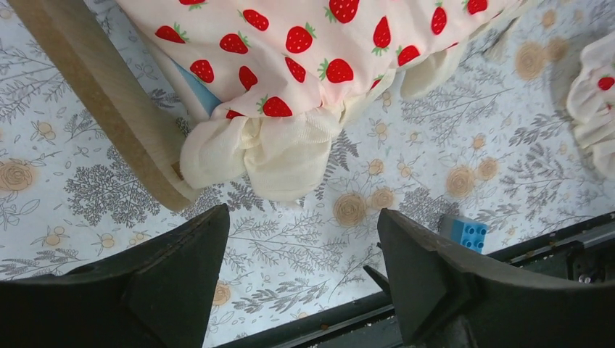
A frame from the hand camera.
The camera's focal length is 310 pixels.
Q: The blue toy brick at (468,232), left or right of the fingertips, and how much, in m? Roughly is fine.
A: It's 0.18 meters right.
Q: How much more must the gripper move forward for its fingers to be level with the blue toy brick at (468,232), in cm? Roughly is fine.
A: 10 centimeters along the approach axis.
